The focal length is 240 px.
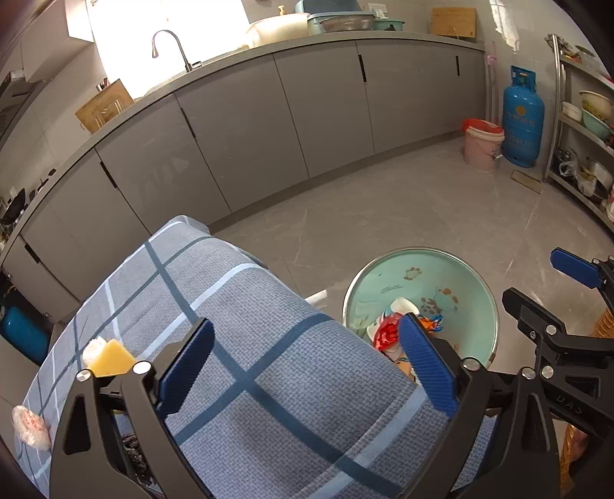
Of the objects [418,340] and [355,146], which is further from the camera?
[355,146]

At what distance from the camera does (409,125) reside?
1.161 meters

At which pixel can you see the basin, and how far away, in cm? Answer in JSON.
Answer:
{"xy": [472, 288], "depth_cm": 28.7}

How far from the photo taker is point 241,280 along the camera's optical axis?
0.779 feet

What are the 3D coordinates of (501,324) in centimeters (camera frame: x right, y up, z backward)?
(63.2, -23.4, -53.6)

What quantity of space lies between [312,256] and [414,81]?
1.141 m

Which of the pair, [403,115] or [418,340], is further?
[403,115]

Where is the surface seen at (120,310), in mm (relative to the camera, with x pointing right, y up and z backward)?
(-259, -83, -253)

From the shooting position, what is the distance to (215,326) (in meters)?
0.205

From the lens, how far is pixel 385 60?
2.813 feet

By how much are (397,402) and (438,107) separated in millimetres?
1639

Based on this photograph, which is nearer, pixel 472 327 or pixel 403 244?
pixel 472 327

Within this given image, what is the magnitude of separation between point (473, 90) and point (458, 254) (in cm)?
141.8

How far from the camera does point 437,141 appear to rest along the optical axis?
1.308 metres

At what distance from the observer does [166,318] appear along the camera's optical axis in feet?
0.742

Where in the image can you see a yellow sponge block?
(111, 359)

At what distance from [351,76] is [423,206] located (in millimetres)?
706

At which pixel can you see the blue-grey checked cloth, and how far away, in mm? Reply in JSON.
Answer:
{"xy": [269, 384], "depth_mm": 157}

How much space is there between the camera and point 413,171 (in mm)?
1169

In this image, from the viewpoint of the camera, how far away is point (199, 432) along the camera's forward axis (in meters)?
0.136
